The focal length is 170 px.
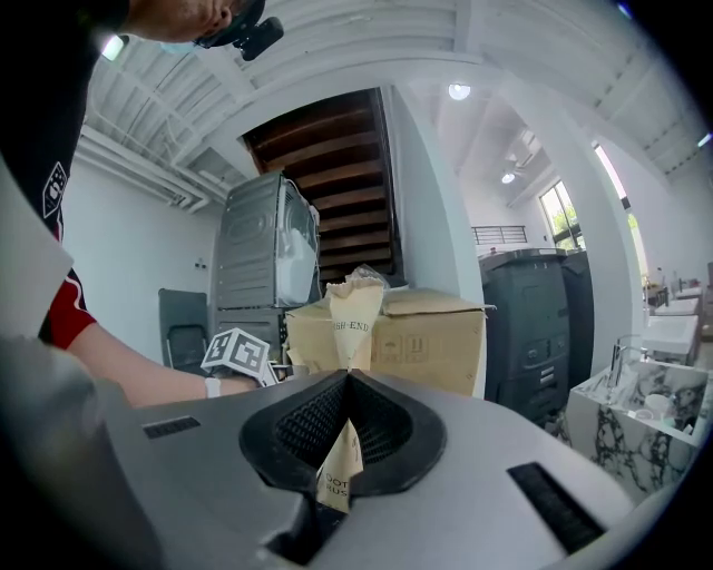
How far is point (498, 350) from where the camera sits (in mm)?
643

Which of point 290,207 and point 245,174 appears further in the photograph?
point 245,174

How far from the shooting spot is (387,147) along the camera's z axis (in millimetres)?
1319

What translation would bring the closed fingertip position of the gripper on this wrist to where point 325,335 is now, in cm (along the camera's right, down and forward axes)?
(-6.8, 7.6, 30.2)

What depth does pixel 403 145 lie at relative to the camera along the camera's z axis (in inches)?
43.20

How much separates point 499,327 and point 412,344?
647 mm

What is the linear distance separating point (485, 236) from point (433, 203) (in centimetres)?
297.7

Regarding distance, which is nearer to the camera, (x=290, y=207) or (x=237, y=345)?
(x=237, y=345)

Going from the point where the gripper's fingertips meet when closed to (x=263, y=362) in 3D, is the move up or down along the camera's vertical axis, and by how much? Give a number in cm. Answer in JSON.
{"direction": "down", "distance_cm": 7.1}

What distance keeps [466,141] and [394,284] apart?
233.0 cm

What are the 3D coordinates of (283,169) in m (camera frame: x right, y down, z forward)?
(-0.442, -0.703, 0.871)

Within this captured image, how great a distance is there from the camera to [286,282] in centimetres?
83.0

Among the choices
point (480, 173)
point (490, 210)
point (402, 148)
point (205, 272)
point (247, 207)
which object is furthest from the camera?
point (490, 210)

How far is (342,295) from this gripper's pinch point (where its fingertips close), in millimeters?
48

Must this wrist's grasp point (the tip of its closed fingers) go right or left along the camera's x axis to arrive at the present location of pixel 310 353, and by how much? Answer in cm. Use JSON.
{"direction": "left", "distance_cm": 11.6}

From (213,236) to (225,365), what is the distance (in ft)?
9.10

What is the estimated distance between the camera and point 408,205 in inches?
55.85

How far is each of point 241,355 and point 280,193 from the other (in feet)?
3.10

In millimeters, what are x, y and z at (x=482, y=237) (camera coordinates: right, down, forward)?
(2474, -905, 2757)

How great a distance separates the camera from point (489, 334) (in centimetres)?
70.2

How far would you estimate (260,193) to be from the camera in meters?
0.86

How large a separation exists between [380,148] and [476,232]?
2.60 meters

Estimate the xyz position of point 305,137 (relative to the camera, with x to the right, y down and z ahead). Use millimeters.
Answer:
(-461, -1362, 1235)

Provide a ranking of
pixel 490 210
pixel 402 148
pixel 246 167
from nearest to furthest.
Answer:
pixel 402 148 → pixel 246 167 → pixel 490 210

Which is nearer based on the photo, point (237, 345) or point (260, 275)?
point (237, 345)

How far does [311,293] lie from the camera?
3.414 ft

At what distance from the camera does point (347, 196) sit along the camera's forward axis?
1697 mm
